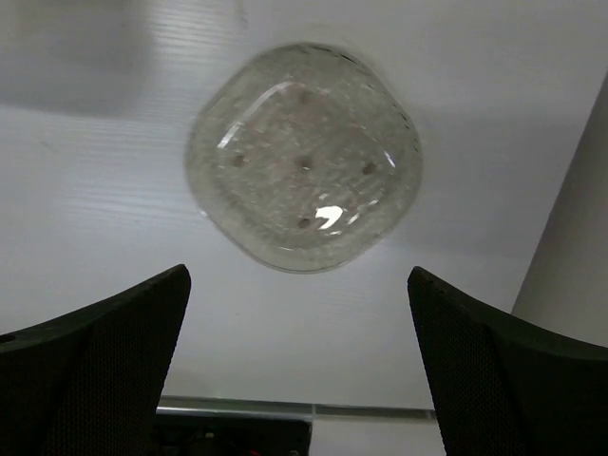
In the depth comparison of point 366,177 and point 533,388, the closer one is point 533,388.
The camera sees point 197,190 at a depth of 10.6 inches.
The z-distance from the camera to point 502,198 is 10.8 inches.
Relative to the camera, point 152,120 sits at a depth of 9.7 inches.
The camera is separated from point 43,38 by 8.9 inches.
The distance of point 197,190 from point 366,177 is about 4.8 inches.
